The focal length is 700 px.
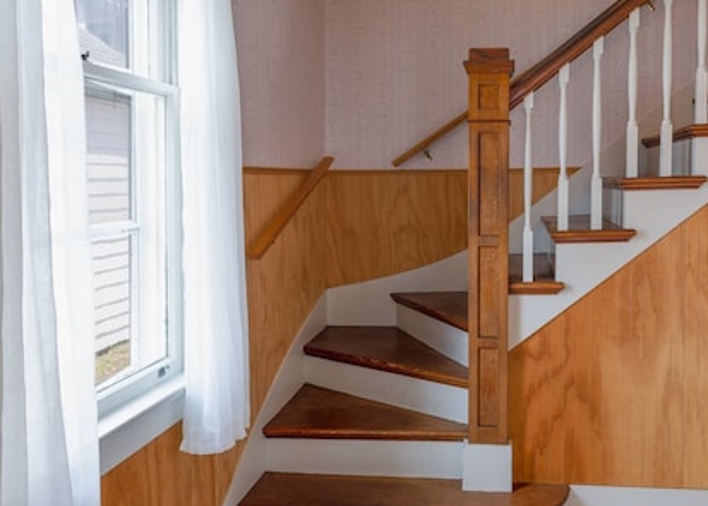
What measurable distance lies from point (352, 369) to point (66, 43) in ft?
6.74

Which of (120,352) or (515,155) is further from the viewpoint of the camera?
(515,155)

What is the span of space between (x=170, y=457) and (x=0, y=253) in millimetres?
1099

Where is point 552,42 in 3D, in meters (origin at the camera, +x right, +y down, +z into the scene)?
(1.05, -1.12, 3.62)

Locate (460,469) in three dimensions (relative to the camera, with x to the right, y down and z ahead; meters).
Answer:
(0.42, 0.85, 2.73)

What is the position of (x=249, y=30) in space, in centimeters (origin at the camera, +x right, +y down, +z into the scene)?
(-40, -86, 271)

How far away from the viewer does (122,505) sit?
189 centimetres

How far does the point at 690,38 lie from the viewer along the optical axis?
137 inches

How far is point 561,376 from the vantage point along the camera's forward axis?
2704 millimetres

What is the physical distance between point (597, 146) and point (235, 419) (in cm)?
164

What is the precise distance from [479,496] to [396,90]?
2.16 m

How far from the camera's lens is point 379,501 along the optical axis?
2.59 meters

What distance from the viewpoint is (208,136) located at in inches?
82.6

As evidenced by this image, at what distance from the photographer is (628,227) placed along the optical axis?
2.62 metres

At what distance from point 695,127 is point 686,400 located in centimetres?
105

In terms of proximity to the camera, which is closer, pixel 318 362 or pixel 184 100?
pixel 184 100

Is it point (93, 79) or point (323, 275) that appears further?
point (323, 275)

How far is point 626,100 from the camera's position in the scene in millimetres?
3551

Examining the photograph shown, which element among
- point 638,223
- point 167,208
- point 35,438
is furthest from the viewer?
point 638,223

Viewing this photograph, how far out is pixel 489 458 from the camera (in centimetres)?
264

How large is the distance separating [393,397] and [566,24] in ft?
7.01

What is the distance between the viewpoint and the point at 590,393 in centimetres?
270

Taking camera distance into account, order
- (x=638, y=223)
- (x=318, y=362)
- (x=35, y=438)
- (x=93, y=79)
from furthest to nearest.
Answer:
(x=318, y=362), (x=638, y=223), (x=93, y=79), (x=35, y=438)
